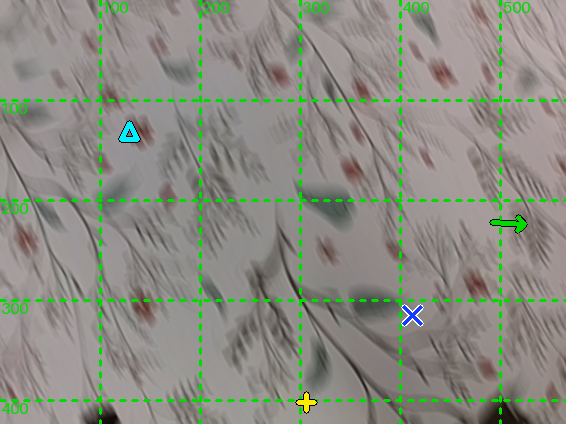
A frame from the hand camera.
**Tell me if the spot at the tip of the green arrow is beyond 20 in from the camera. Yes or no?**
No

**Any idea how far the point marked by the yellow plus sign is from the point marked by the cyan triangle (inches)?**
7.3 in

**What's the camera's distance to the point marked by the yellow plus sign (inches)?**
7.8 in

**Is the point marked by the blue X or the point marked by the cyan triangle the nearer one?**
The point marked by the blue X

